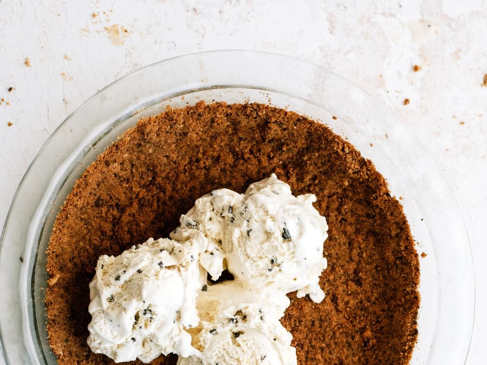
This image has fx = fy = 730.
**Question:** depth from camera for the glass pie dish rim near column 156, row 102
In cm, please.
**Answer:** Approx. 39.0 cm

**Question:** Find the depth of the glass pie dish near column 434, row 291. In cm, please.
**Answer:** Approx. 40.0 cm

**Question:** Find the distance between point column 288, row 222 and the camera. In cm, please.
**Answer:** Approx. 34.8 cm

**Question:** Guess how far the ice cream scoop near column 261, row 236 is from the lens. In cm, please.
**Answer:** Approx. 35.2 cm

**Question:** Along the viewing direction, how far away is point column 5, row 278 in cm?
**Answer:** Approx. 38.8 cm

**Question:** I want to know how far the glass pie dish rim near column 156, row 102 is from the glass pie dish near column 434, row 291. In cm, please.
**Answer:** Approx. 18.3 cm

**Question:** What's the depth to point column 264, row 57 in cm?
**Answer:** Approx. 39.2 cm

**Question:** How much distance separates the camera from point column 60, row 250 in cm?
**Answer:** Approx. 37.6 cm

